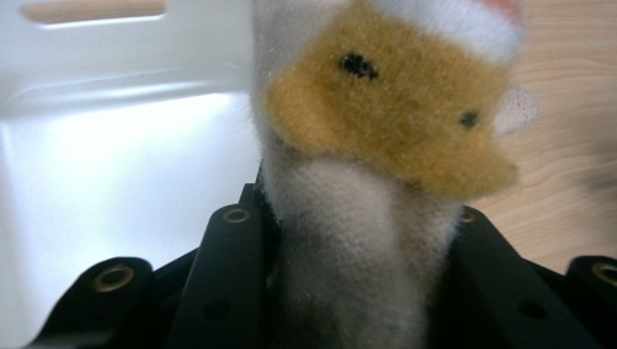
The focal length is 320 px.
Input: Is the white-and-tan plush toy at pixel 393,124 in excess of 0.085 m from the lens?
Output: no
